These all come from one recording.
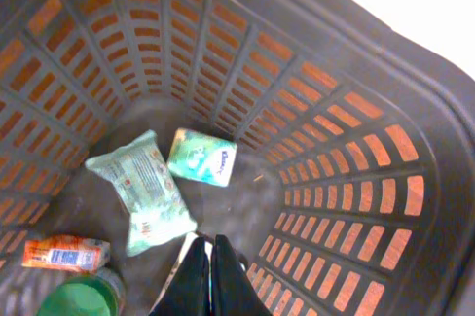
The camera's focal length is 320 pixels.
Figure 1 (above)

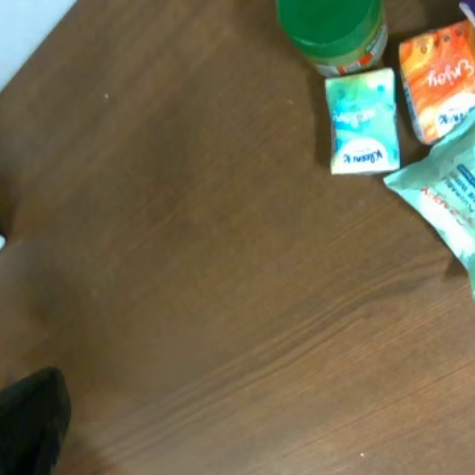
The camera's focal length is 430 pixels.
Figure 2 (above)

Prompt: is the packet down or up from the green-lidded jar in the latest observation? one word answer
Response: down

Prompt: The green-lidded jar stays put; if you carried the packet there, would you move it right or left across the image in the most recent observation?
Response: left

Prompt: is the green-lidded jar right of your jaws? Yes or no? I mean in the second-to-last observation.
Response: no

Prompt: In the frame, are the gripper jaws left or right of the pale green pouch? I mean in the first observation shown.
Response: right

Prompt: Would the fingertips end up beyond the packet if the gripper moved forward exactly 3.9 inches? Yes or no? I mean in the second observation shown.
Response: no

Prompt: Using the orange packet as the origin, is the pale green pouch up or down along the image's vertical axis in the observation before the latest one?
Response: up

